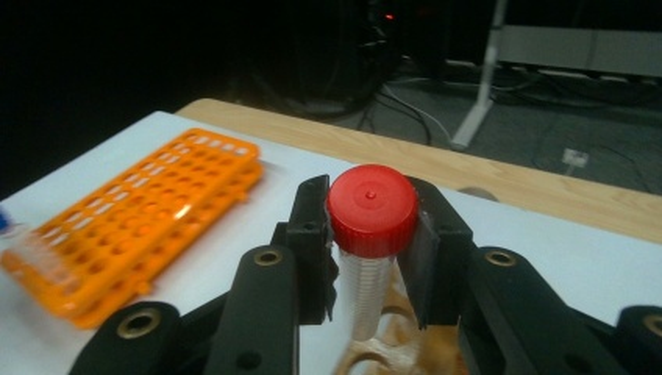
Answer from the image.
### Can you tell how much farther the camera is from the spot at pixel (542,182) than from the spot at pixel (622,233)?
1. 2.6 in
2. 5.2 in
1. 2.6 in

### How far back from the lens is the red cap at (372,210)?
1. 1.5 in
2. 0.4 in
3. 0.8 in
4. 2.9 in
4. 2.9 in

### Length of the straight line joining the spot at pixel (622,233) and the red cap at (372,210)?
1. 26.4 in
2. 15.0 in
2. 15.0 in

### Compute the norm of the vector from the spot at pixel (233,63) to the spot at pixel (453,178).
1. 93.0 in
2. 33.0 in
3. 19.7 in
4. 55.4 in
4. 55.4 in

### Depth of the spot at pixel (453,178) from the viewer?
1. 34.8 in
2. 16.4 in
2. 16.4 in

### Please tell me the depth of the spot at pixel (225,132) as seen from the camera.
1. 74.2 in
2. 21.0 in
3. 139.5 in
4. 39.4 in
2. 21.0 in

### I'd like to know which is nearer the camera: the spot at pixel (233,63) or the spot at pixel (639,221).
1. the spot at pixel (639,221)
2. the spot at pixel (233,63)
1. the spot at pixel (639,221)

